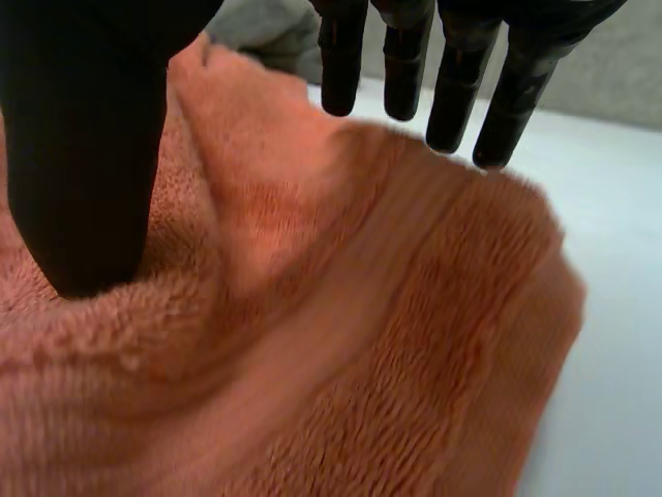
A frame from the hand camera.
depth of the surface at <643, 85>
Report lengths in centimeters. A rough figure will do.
45 cm
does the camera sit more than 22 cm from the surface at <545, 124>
yes
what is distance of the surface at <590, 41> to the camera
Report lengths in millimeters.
461 mm
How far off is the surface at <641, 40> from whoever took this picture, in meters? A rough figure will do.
0.43 m
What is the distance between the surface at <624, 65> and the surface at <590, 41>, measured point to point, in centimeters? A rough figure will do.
5 cm
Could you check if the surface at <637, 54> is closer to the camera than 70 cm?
yes
